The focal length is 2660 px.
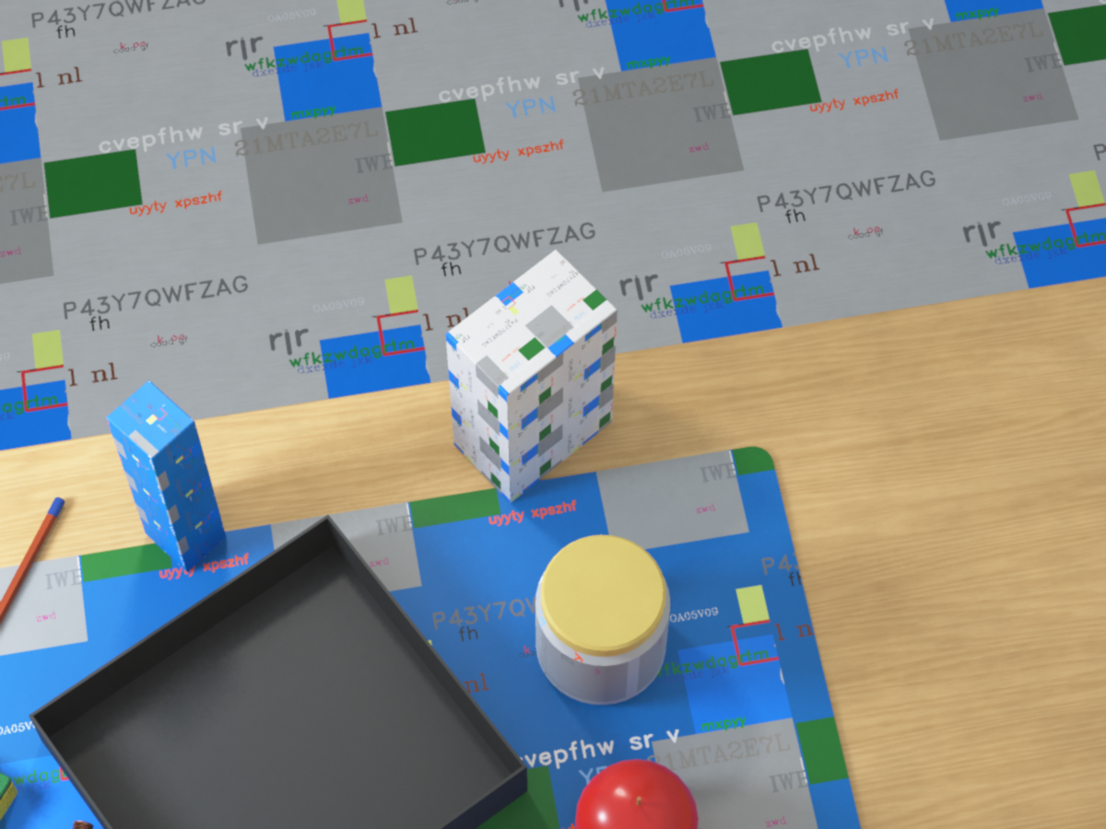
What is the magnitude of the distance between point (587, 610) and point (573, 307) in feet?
0.650

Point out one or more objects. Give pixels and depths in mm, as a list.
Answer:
- bin (284, 712): 1788 mm
- jar (602, 620): 1714 mm

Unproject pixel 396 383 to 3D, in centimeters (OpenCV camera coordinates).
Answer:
(-16.4, -3.2, 278.8)

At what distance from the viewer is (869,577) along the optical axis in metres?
1.838

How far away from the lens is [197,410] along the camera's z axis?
2.774 meters

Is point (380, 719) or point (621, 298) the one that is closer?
point (380, 719)

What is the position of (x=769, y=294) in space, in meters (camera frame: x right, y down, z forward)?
(0.231, -0.128, 2.836)

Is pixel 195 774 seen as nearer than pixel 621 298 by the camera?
Yes

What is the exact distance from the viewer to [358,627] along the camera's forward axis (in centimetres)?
181.5

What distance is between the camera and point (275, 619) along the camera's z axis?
1818mm

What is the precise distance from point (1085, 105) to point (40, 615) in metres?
1.540

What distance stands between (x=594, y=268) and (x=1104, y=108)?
23.71 inches

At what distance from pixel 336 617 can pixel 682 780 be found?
0.857 ft

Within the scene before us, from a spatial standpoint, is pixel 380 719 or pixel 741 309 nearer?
pixel 380 719

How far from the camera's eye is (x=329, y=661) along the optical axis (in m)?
1.804

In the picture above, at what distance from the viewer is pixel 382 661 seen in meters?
1.804

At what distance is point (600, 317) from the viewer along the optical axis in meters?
1.734

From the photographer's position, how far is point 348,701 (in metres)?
1.791
